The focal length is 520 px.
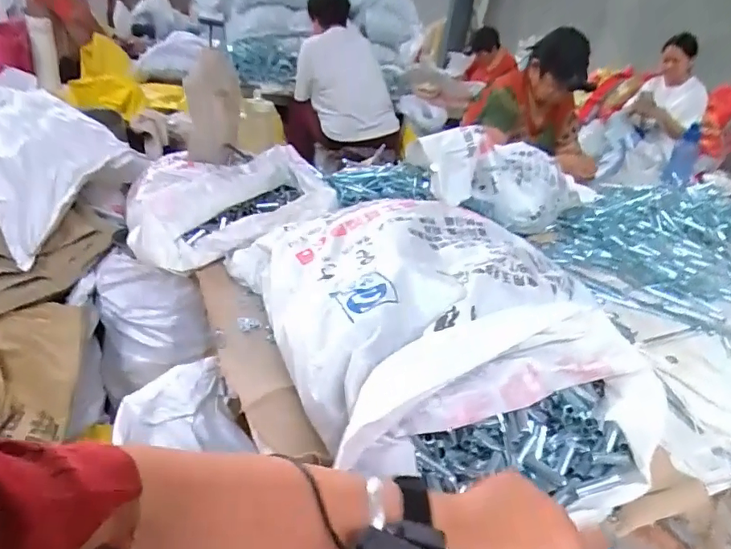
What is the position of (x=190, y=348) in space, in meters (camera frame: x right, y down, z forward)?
(-0.342, 0.143, 1.003)

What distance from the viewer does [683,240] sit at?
4.400 feet

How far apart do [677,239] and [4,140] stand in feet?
5.21

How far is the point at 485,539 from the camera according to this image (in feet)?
1.16

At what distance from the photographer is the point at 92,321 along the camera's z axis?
969 mm

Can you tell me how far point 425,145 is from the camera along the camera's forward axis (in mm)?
1125

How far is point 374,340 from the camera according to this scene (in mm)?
503

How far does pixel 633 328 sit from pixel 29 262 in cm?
106.9

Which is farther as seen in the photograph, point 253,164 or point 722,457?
point 253,164

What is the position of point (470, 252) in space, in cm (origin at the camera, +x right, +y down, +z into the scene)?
(13.5, -2.8, 65.8)

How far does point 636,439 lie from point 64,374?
0.88 m

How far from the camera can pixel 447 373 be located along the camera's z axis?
46.5 cm

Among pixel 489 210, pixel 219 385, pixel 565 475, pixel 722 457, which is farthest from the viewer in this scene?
pixel 489 210

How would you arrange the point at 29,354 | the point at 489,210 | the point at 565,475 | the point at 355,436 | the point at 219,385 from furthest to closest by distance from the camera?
the point at 489,210 > the point at 29,354 > the point at 219,385 > the point at 565,475 > the point at 355,436

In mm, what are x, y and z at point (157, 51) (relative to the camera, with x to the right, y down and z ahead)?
(-884, -944, 2186)

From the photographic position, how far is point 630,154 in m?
2.46

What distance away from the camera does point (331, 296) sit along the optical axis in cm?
59.6

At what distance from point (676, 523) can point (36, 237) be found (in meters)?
1.04

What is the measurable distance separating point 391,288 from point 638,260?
33.05 inches

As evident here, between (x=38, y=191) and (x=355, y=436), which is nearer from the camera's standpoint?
(x=355, y=436)

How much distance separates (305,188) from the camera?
3.254 ft

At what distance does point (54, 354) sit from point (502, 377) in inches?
30.10

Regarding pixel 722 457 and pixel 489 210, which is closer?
pixel 722 457
